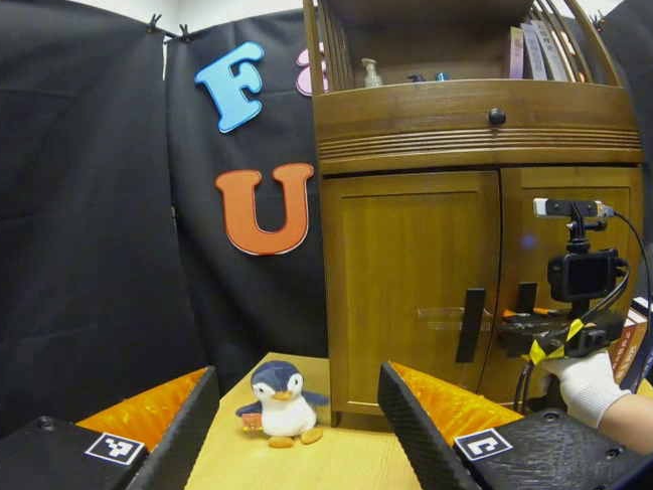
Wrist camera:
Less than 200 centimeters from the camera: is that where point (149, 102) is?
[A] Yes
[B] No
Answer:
A
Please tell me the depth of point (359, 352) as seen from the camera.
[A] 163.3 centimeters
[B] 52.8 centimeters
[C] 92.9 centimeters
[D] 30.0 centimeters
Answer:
B
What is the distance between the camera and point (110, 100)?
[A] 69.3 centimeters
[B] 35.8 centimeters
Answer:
A
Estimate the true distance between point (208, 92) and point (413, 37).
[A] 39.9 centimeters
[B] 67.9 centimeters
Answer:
B
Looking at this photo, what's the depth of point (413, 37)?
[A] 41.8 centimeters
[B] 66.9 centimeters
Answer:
B
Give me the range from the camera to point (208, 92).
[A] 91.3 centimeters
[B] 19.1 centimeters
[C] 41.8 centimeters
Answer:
A
